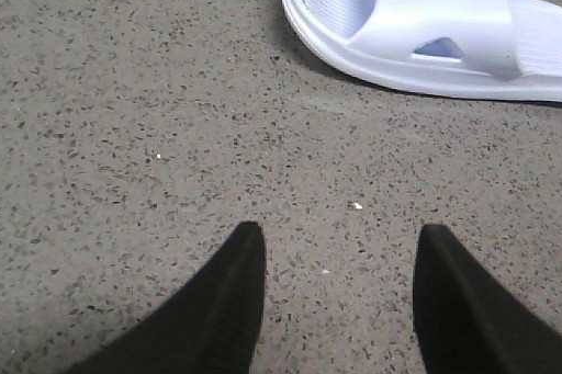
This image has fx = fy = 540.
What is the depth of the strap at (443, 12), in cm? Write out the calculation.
True size ≈ 7.8 cm
Endpoints: (372, 12), (509, 12)
Size in the image = 509 - 372 = 137 px
Depth = focal length · true size / size in the image = 540 · 7.8 / 137 = 30.7 cm
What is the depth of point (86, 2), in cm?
27.6
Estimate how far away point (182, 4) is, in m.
0.298
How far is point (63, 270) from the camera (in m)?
0.199
